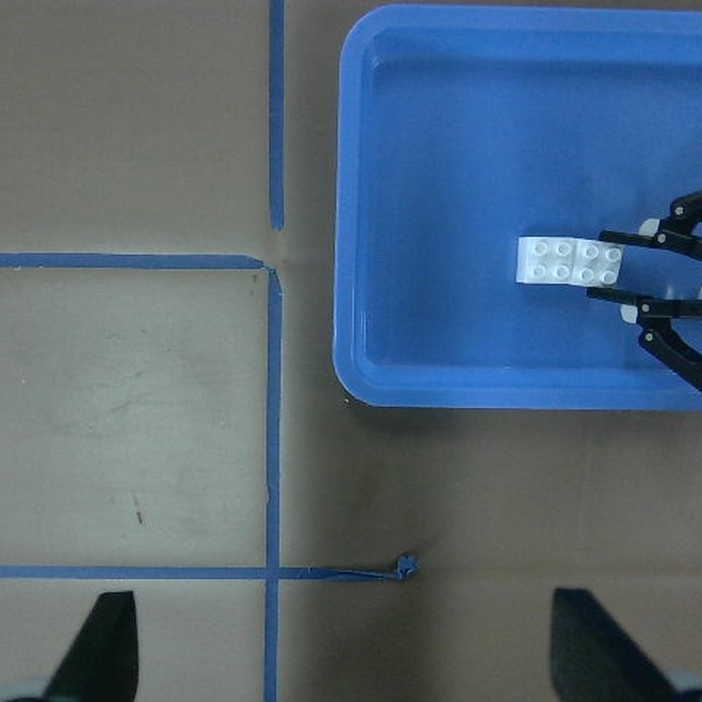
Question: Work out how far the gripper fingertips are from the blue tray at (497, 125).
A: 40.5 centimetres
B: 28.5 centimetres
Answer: A: 40.5 centimetres

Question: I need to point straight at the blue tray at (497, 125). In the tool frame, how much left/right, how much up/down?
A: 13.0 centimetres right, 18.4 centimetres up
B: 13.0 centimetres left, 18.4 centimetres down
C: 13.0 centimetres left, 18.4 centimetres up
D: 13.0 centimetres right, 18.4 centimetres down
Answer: A: 13.0 centimetres right, 18.4 centimetres up

